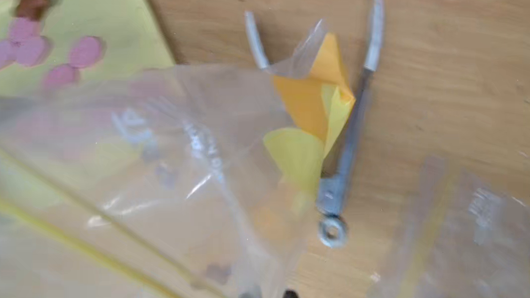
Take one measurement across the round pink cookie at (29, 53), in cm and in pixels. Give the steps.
Actual span ≈ 4.6 cm
Endpoints: (15, 60), (49, 44)
Span in pixels = √((49 − 15)² + (60 − 44)²) = 38 px
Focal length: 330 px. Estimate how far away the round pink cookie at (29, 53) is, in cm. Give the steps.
Distance = focal length × actual span ÷ span in pixels = 330 × 4.6 ÷ 38 = 39.9 cm
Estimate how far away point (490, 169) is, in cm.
29.6
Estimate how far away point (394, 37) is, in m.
0.370
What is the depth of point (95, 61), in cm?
40.1
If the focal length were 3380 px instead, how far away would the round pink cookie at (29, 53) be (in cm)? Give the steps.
Distance = focal length × actual span ÷ span in pixels = 3380 × 4.6 ÷ 38 = 409.2 cm
